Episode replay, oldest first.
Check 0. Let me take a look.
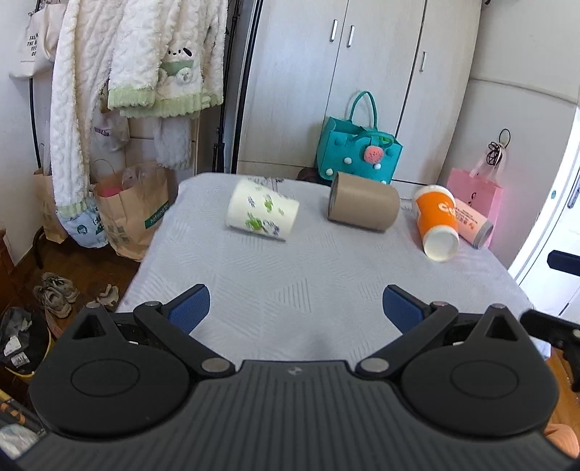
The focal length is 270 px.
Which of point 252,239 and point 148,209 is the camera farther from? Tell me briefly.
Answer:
Farther: point 148,209
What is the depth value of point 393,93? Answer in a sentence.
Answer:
Point 393,93 sits about 99.4 centimeters away.
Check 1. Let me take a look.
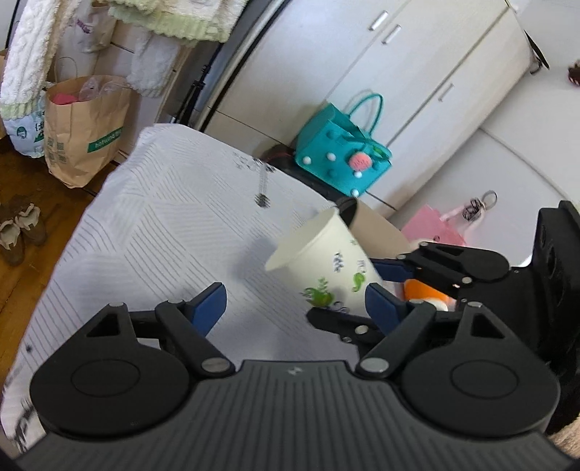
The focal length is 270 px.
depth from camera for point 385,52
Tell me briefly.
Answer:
Maybe 76.6 centimeters.
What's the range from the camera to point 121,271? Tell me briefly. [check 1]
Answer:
Close to 15.4 centimeters.
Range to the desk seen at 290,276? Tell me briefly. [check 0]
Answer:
Somewhere near 29.6 centimeters.
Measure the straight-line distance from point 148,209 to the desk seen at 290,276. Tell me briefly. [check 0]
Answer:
Just about 83.7 centimeters.
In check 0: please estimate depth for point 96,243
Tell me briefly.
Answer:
Close to 90.2 centimeters.
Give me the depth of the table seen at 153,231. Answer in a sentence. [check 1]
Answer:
It's about 19.2 centimeters away.
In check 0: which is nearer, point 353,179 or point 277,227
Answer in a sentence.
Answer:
Point 277,227 is nearer the lens.
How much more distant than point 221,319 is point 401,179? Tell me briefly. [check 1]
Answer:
Looks like 101.7 centimeters.
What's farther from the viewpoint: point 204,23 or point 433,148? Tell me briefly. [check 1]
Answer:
Looks like point 433,148.
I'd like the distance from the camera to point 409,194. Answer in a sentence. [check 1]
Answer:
It's roughly 128.4 centimeters from the lens.
